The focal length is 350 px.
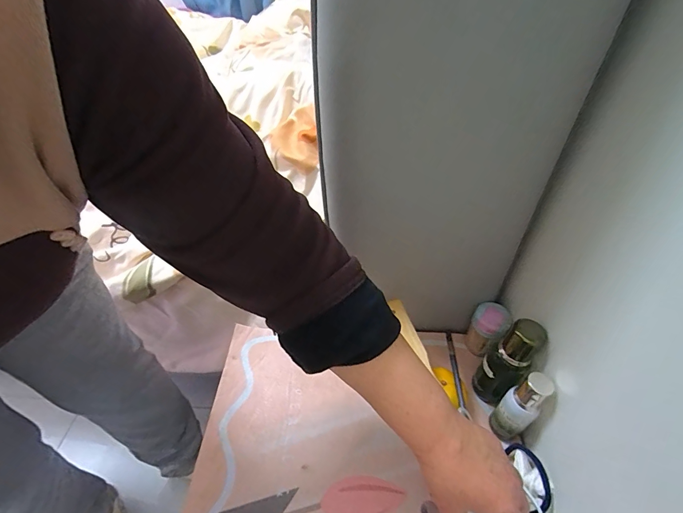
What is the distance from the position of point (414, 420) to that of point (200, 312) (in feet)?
1.663

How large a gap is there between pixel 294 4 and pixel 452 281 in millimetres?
1193

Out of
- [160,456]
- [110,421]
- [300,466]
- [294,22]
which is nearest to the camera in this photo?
[300,466]

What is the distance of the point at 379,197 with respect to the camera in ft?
1.716

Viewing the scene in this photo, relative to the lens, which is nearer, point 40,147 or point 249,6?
point 40,147

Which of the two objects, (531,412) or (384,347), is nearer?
(384,347)

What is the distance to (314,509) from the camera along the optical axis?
39.3cm

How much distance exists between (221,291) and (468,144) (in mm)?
305

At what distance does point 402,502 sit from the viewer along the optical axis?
0.395 meters

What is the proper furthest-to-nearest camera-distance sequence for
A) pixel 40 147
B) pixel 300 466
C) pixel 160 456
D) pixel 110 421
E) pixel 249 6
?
pixel 249 6, pixel 160 456, pixel 110 421, pixel 300 466, pixel 40 147

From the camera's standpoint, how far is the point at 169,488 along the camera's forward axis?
82.4 cm

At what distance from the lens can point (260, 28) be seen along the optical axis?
1284mm

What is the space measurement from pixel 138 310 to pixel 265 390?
38.9 cm

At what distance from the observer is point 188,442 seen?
0.767m

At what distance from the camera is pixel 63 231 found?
21.7 centimetres

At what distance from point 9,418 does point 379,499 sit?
19.78 inches

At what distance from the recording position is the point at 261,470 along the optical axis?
42.3cm

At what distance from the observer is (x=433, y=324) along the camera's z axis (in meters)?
0.574

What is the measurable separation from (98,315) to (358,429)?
40.9 centimetres

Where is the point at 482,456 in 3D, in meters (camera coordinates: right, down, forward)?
(0.125, 0.177, 0.311)

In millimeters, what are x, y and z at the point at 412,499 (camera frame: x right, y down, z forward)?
(80, 274, 396)

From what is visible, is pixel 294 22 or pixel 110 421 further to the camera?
pixel 294 22

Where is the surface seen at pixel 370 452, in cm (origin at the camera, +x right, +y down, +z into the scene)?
(3.5, 24.1, 43.2)
